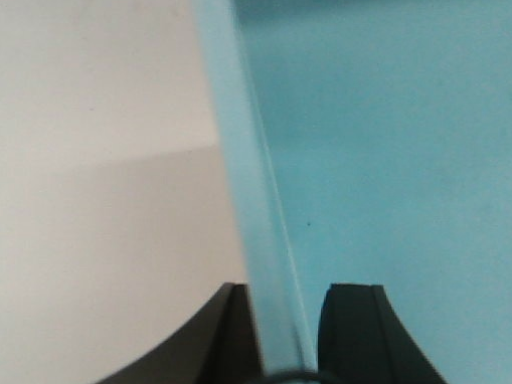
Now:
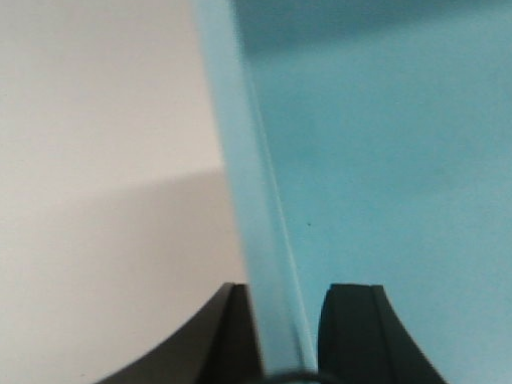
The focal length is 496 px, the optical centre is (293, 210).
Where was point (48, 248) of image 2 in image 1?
[47, 247]
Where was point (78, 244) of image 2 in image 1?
[78, 242]
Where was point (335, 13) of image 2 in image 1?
[343, 5]
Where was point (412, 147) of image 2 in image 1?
[422, 144]
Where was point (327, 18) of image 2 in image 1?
[335, 11]
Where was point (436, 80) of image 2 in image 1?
[446, 75]
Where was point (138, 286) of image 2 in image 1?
[138, 286]
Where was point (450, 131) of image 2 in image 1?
[460, 127]
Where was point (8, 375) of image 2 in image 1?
[6, 376]
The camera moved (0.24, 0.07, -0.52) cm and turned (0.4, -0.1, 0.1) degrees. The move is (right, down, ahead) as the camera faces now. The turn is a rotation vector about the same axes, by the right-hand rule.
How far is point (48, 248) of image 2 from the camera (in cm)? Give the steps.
Same point in image 1: (47, 247)
Lens distortion: small
Without the rotation = (47, 247) rotated by (-0.4, 0.1, -0.1) degrees = (48, 251)
Parallax in y = 251 - 248 = 3 px, too small to triangulate
Depth by eye ≈ 26.7 cm
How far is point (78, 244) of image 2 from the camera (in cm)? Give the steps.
Same point in image 1: (78, 242)
Lens distortion: small
Without the rotation = (78, 242) rotated by (-0.4, 0.1, -0.1) degrees = (79, 246)
Parallax in y = 246 - 244 = 2 px, too small to triangulate
Depth by eye ≈ 27.3 cm
